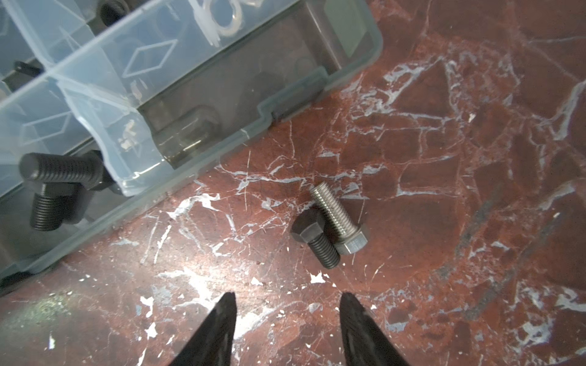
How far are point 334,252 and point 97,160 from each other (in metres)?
0.178

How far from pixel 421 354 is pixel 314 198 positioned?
15.8cm

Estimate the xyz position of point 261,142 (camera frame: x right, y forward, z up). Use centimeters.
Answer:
(-1.8, 15.8, 3.0)

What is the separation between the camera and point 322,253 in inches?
5.80

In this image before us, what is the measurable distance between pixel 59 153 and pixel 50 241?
69 millimetres

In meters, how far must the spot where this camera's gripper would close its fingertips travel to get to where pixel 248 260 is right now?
0.077

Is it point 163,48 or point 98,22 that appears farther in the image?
point 98,22

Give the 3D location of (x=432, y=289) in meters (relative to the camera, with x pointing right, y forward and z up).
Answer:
(0.120, 0.169, -0.080)

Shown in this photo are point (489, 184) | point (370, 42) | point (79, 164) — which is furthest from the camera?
point (489, 184)

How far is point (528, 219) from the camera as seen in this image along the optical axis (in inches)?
6.47

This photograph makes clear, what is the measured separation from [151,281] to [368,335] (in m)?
0.171

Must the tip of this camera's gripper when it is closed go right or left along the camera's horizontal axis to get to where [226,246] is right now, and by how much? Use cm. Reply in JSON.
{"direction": "left", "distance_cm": 4.6}

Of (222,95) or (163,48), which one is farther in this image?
(222,95)

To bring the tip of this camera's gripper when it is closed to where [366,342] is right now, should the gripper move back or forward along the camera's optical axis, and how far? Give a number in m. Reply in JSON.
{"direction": "back", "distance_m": 0.030}

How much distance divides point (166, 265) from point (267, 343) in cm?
10.2

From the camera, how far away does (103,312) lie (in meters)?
0.169

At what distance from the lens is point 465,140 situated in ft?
0.520

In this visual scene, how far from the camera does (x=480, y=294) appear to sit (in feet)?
0.556

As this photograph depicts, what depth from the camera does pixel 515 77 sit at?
0.509ft

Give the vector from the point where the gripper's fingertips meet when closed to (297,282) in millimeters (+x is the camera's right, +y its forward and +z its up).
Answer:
(10, 73, -24)

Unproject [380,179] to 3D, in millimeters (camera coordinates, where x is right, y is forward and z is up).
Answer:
(74, 161, 4)

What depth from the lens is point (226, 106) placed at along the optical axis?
0.154 meters

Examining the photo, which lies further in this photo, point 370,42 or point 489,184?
point 489,184

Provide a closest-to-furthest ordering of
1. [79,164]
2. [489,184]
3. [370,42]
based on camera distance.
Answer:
[370,42] → [79,164] → [489,184]

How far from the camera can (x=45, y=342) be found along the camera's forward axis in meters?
0.171

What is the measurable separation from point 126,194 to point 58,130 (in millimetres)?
74

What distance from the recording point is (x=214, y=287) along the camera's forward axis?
16.7 cm
